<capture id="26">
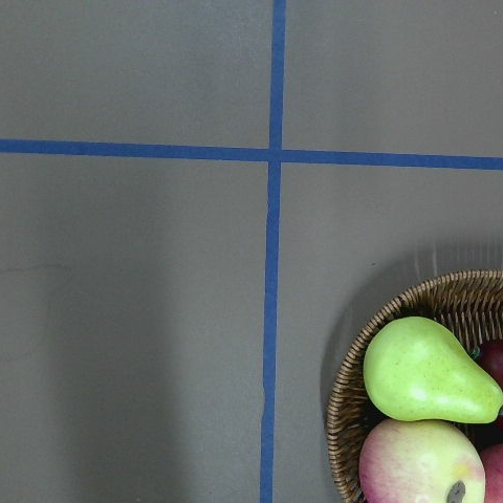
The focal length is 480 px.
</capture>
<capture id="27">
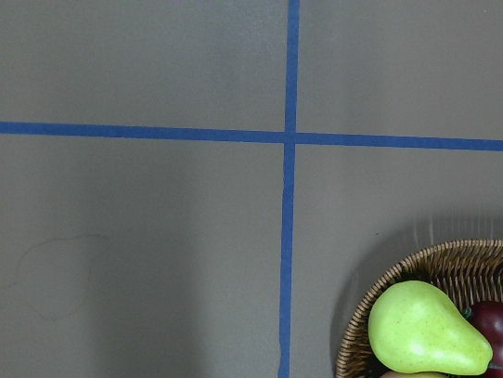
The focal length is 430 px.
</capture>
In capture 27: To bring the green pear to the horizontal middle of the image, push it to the left.
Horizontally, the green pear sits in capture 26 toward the right.
